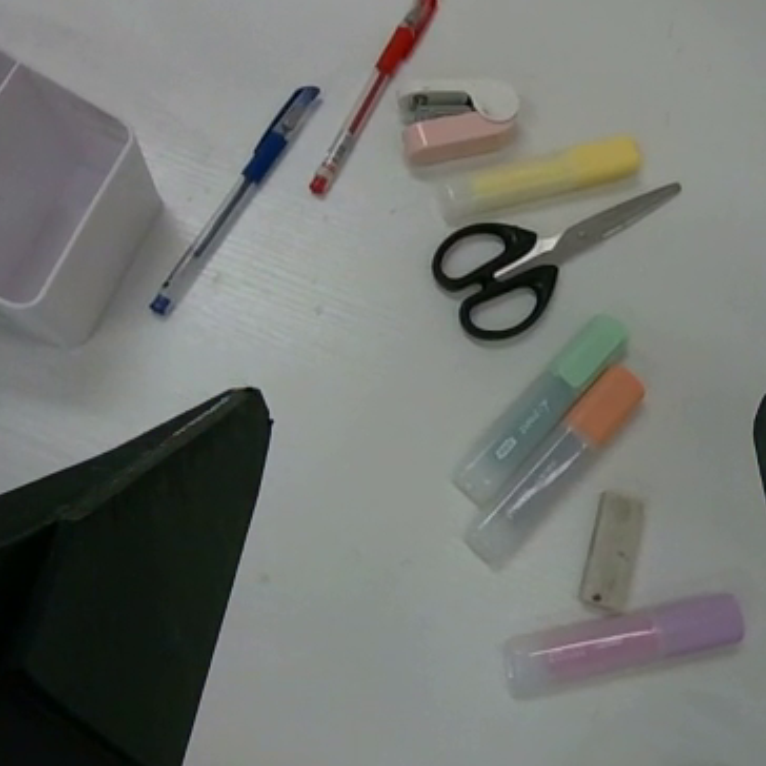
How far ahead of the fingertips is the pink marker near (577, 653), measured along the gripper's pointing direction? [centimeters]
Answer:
4.5 centimeters
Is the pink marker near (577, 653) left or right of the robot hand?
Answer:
Right
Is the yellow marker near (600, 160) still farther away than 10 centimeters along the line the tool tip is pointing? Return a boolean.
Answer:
True
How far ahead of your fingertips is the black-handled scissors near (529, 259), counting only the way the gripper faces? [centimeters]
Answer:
22.5 centimeters
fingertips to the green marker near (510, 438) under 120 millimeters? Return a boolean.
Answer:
False
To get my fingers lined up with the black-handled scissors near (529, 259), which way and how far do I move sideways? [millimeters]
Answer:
Right 11 millimeters
